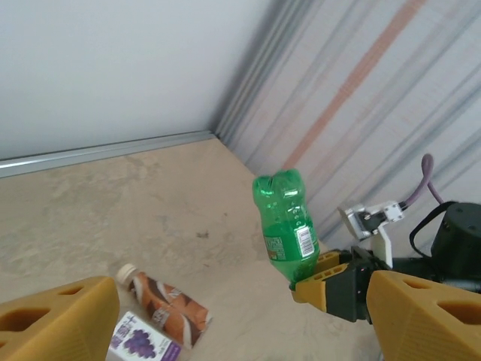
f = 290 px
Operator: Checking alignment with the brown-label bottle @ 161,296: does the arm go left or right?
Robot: Left.
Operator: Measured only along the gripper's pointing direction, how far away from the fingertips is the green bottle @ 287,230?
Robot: 0.206 metres.
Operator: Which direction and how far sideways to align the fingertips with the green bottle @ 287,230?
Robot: 0.055 metres to the right.
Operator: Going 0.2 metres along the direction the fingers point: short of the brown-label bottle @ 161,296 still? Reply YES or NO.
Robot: YES.
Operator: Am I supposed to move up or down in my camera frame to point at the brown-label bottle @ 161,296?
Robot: Down.
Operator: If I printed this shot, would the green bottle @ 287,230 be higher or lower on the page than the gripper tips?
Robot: Higher.
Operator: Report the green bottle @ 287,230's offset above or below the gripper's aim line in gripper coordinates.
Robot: 0.128 metres down.
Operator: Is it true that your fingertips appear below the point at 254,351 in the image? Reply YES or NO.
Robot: NO.
